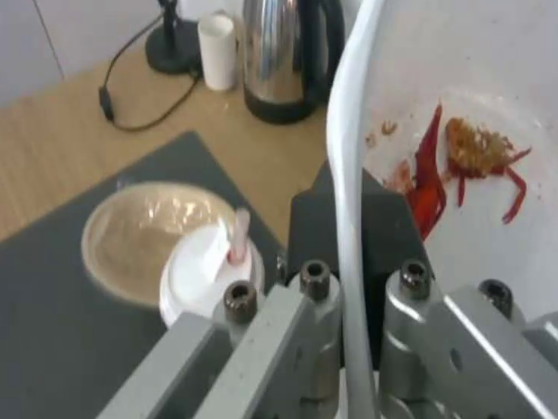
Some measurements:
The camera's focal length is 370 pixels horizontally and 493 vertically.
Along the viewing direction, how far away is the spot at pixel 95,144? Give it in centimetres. The spot at pixel 95,144 sits about 68.4 cm away.
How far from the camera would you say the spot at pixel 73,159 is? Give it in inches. Around 26.1 in.
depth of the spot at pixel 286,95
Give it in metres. Looks like 0.684 m.
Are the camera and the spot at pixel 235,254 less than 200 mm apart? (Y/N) N.
